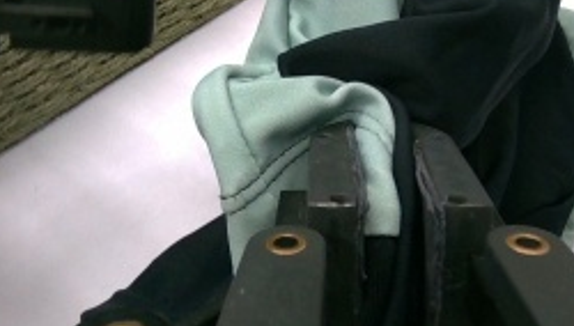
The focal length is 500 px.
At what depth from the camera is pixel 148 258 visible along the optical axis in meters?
0.236

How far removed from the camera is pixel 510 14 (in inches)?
3.96

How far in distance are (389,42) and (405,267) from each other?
5.0cm

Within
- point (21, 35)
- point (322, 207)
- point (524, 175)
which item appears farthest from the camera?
point (524, 175)

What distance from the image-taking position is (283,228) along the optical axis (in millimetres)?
74

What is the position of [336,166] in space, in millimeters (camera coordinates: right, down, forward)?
(9, 1, 86)

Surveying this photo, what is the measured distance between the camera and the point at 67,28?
0.142 metres

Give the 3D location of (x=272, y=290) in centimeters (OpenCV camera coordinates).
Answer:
(-0.2, 1.5, 6.2)

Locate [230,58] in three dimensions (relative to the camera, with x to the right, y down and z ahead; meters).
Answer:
(-0.038, -0.071, 0.341)

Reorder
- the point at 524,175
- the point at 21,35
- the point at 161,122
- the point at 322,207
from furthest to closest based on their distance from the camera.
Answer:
the point at 161,122, the point at 524,175, the point at 21,35, the point at 322,207

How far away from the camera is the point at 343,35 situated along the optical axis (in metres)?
0.111

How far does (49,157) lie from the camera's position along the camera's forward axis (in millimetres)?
308

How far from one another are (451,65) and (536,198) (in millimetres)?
85

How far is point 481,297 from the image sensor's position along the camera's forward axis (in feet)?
0.230

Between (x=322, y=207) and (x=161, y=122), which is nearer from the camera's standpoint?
(x=322, y=207)

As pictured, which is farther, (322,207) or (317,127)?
(317,127)

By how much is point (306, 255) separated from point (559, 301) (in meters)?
0.031

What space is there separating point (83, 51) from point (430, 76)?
99 mm

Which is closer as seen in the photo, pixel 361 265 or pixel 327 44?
pixel 361 265

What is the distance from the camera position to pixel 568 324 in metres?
0.053

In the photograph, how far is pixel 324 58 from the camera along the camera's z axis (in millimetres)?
114

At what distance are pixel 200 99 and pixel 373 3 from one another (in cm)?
5.1

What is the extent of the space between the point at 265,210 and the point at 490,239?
0.154ft
